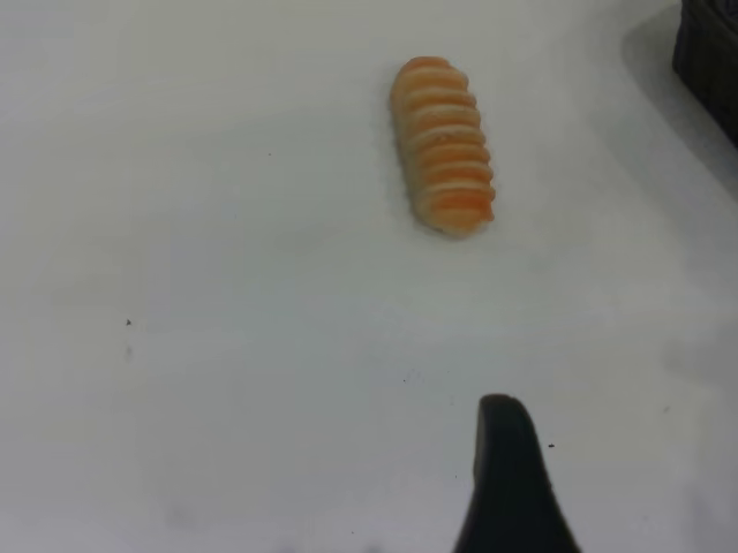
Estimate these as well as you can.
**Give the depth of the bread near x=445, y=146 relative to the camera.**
20.1 in

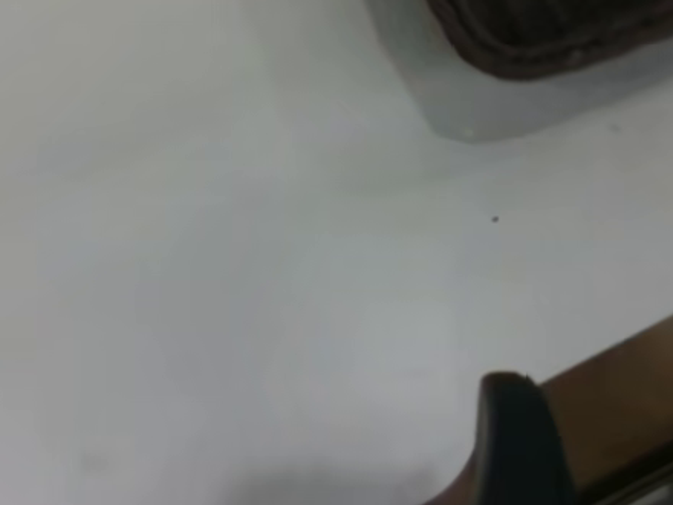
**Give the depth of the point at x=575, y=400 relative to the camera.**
19.1 in

